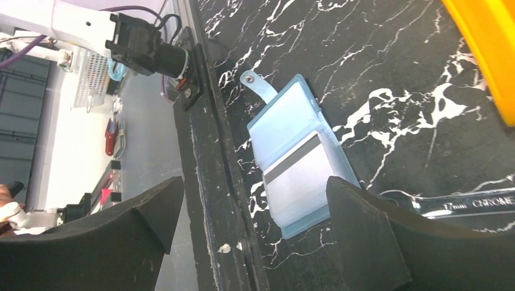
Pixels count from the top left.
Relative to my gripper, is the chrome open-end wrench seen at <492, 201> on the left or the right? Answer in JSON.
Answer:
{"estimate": "right"}
